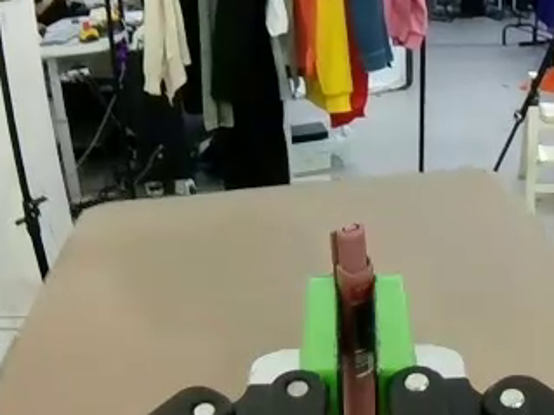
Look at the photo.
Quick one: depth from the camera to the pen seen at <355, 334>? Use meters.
0.142 m

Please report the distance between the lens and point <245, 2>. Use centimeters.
174.6 cm

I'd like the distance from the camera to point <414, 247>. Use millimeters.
713 mm

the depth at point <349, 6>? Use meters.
1.707 m

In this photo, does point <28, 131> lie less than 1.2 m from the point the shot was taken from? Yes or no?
No

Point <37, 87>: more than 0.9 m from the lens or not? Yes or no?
Yes

